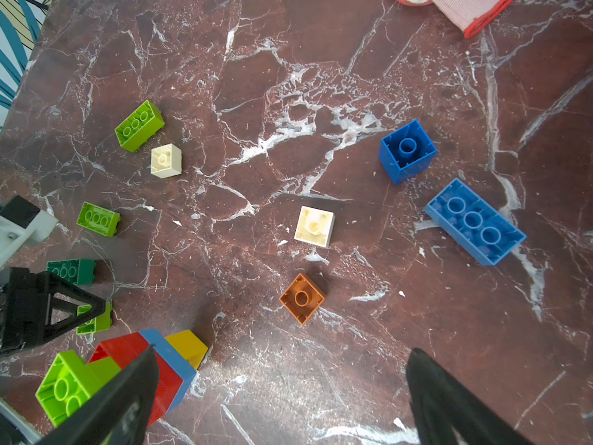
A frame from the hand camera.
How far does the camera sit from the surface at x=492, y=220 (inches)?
About 8.3 inches from the camera.
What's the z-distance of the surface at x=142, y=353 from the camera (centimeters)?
It's about 8.6 centimeters away.
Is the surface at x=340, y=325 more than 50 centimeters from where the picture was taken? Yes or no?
no
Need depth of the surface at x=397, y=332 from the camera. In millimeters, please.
234 millimeters from the camera.
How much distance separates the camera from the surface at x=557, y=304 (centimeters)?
It's roughly 21.2 centimeters from the lens.
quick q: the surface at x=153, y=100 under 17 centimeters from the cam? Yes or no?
no
